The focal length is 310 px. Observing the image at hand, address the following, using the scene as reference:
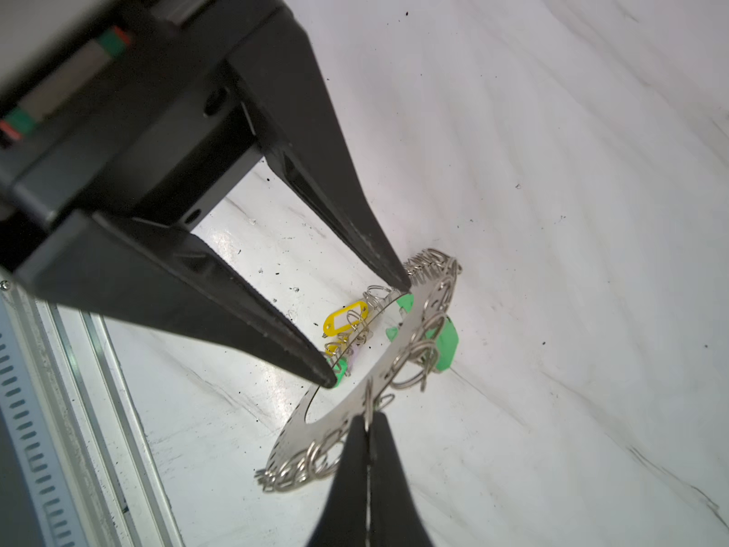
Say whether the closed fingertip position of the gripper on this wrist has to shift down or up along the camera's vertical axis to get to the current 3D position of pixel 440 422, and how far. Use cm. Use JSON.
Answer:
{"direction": "down", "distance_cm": 8.7}

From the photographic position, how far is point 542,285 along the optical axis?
0.947ft

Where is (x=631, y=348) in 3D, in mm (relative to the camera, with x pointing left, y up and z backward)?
(-250, -65, -288)

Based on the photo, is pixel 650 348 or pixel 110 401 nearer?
pixel 650 348

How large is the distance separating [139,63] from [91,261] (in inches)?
1.62

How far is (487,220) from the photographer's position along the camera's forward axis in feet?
0.944

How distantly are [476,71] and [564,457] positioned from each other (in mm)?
351

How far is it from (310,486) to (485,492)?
16.8cm

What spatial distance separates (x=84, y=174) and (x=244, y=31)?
4.5 centimetres

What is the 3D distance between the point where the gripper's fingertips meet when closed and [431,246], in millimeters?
217

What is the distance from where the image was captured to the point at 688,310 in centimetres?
28.5

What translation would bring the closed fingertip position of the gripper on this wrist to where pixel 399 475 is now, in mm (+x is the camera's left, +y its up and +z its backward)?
(-9, 4, 26)

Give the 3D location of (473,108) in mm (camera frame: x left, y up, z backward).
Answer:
(-104, 147, -283)

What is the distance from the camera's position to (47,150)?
6.1 cm

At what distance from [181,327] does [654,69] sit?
1.375 ft

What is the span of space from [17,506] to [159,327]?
17.19 inches

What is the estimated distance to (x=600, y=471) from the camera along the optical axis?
0.294 meters

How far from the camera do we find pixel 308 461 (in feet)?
0.355

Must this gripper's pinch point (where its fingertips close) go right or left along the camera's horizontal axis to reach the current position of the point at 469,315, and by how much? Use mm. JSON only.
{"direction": "right", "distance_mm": 100}

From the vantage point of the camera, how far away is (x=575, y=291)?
11.33 inches

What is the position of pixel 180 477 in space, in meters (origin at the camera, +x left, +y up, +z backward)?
(0.181, -0.187, -0.311)

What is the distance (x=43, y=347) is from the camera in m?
0.310

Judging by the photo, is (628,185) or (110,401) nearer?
(628,185)

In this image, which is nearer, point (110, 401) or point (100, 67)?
point (100, 67)

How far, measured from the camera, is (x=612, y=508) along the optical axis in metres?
0.296
